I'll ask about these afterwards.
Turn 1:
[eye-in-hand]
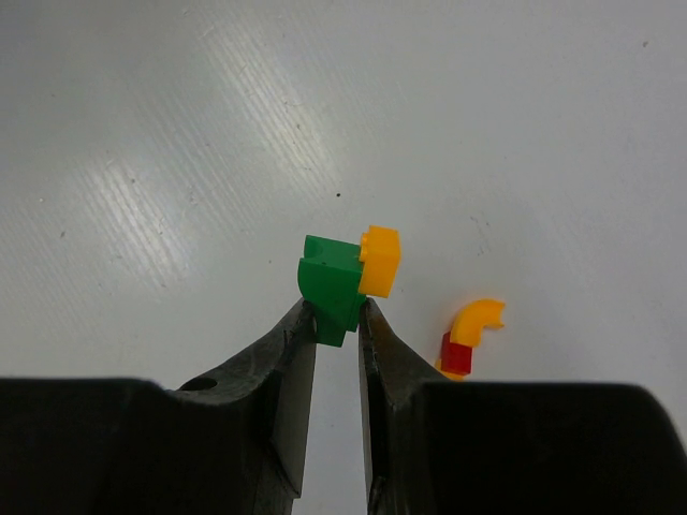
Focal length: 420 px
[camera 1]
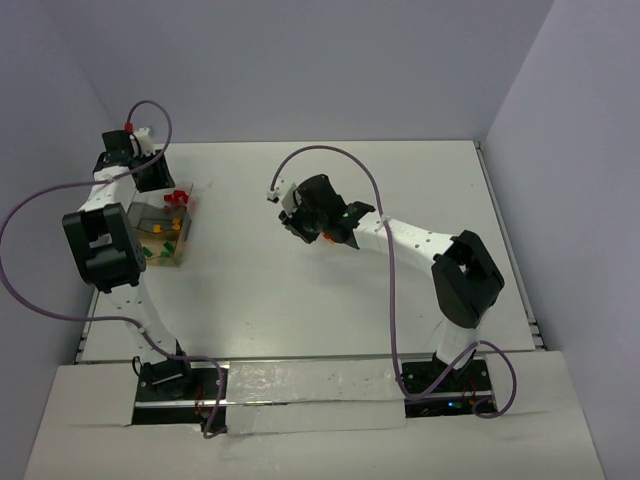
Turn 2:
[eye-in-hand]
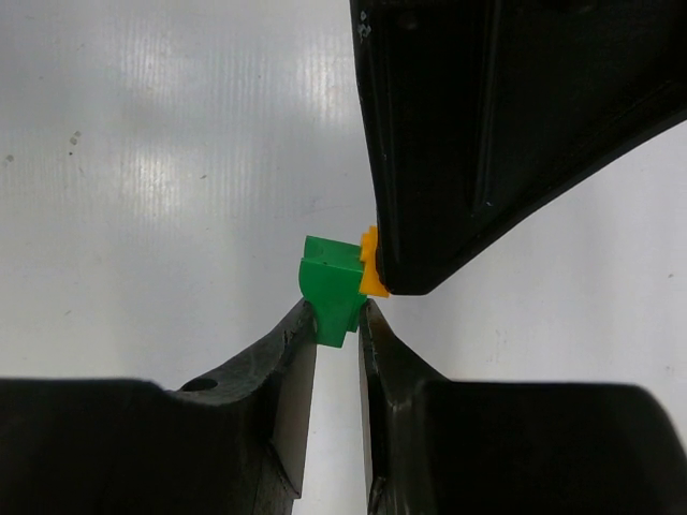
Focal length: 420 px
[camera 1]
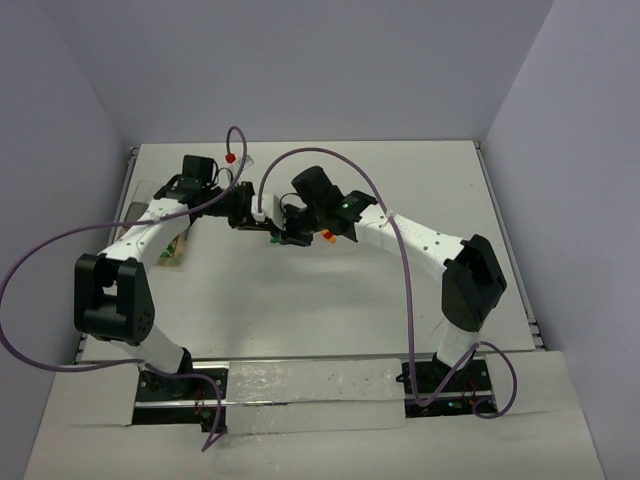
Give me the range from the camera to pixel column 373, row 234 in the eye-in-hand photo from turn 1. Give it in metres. 0.134m.
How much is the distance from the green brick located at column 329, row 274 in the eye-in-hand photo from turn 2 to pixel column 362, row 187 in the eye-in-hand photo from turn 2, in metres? 0.184m.
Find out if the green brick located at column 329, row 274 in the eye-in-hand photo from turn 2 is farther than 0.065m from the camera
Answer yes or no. Yes.
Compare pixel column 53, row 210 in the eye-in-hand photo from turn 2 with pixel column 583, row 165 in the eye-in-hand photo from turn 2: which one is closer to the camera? Pixel column 583, row 165 in the eye-in-hand photo from turn 2.
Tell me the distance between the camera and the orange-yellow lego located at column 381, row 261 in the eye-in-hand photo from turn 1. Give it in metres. 0.131m.
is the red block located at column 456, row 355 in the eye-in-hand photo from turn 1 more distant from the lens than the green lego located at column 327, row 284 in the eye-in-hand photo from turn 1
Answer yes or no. Yes.
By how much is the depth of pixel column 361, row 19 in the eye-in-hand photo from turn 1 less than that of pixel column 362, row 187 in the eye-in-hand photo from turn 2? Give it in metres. 0.048m.
